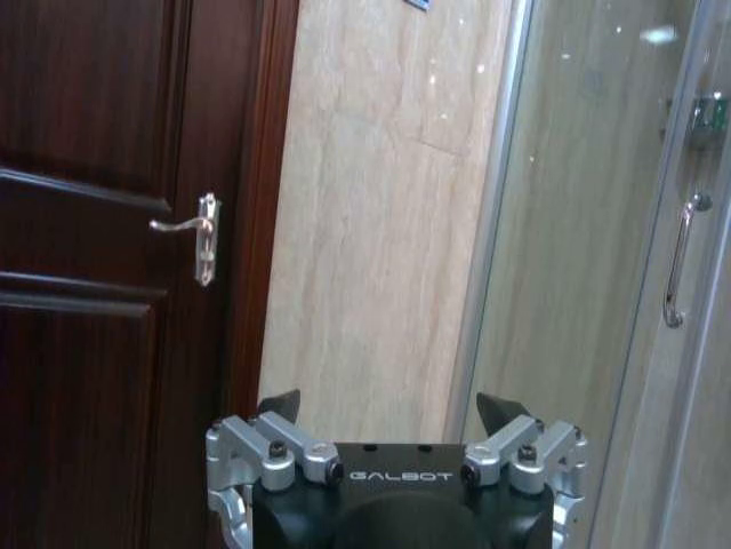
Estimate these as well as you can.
- Which sits in front relative to the camera, point [470, 255] or point [498, 494]? Tell me briefly.
- Looks like point [498, 494].
- Guess how far point [516, 251] is from the lens. Tell me briefly.
- Point [516, 251] sits about 83.6 centimetres away.
- Would you say point [299, 135] is behind point [632, 382], depth-wise, from the camera's view? (Y/N)
- Y
- How much distance lies between point [111, 400] and point [516, 251], point to point? Tell me briefly.
- Around 87.8 centimetres.
- Judge whether point [500, 378] lies more than 200 centimetres away from the camera. (Y/N)
- N
- Point [111, 400] is how far from the camera? Tell me briefly.
- Roughly 74.5 centimetres.
